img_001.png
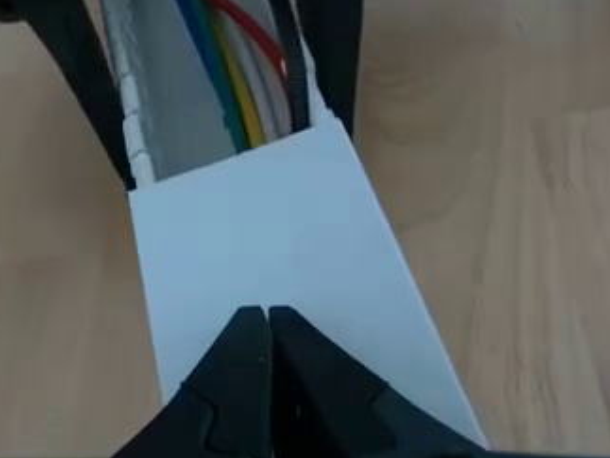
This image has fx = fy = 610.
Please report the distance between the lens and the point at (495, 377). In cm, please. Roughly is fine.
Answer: 15
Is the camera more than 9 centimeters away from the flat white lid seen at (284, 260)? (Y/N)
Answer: Y.
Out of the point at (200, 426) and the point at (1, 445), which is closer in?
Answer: point at (200, 426)
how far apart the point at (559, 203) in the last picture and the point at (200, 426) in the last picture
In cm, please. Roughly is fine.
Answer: 13
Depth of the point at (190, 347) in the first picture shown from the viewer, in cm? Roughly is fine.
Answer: 11
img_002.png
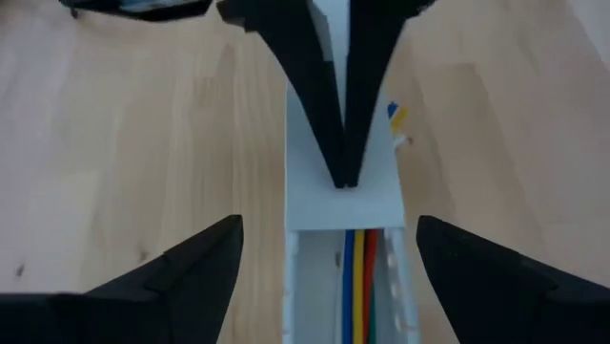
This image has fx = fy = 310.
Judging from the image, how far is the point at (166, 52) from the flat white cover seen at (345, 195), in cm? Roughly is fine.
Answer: 19
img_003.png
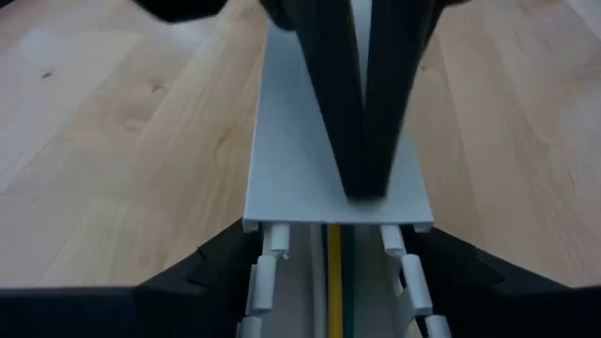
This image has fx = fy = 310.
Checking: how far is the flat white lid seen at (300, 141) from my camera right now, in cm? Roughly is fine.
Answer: 9
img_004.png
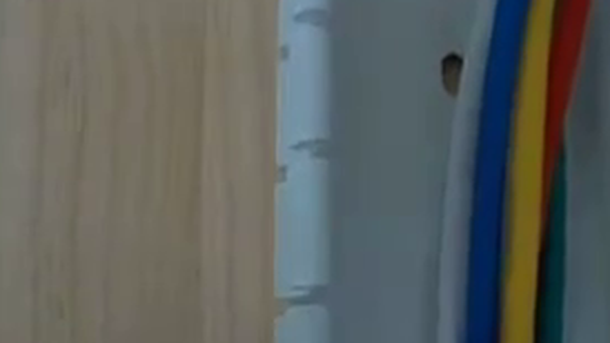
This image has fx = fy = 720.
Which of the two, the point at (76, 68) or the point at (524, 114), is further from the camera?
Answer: point at (76, 68)
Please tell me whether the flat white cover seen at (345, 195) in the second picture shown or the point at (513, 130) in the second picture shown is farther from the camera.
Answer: point at (513, 130) in the second picture shown
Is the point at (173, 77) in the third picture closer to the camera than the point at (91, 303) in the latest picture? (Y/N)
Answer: N.
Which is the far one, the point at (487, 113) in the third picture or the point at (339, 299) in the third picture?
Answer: point at (487, 113) in the third picture
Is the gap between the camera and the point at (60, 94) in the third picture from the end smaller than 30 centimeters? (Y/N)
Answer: Y.
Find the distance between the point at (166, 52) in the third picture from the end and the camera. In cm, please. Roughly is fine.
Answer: 23
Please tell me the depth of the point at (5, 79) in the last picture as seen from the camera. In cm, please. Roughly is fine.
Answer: 12
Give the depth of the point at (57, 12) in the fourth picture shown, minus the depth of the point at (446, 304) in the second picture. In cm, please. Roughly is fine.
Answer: 3
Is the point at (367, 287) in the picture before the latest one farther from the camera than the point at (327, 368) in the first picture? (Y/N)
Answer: Y.
